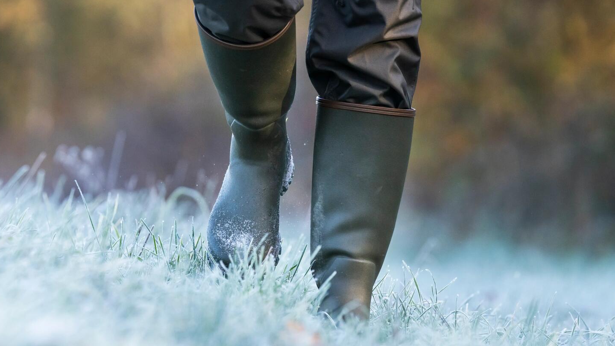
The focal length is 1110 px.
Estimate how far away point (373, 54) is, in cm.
167.3
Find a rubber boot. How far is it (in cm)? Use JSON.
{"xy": [252, 140], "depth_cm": 177.4}
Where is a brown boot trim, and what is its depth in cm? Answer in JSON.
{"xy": [365, 108], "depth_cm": 167.5}
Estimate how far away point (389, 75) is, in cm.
167.6
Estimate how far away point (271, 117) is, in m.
1.75
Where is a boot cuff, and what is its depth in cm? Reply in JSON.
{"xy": [244, 46], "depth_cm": 164.3}
